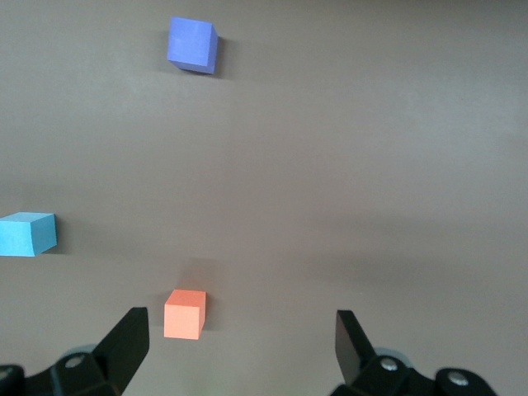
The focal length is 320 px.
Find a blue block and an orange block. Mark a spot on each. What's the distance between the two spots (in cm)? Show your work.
Blue block: pixel (28, 234), depth ≈ 51.8 cm
Orange block: pixel (186, 304), depth ≈ 55.3 cm
Offset across the image ≈ 28.0 cm
Depth offset = 55.3 − 51.8 = 3.5 cm
Distance = √(offset across the image² + depth offset²) = √(28.0² + 3.5²) = 28.2 cm
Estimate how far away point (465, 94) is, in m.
0.533
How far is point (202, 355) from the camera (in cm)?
62.9
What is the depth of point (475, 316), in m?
0.610
